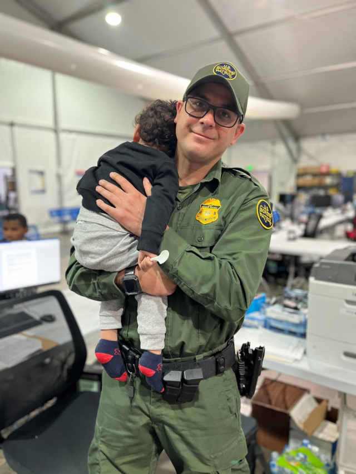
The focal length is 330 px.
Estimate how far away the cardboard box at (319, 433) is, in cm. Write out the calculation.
Opposite edges: (325, 400), (325, 462)
Actual span ≈ 35.0 cm
Apparent span = 462 - 400 = 62 px
Depth = focal length · actual span / apparent span = 330 · 35.0 / 62 = 186.3 cm
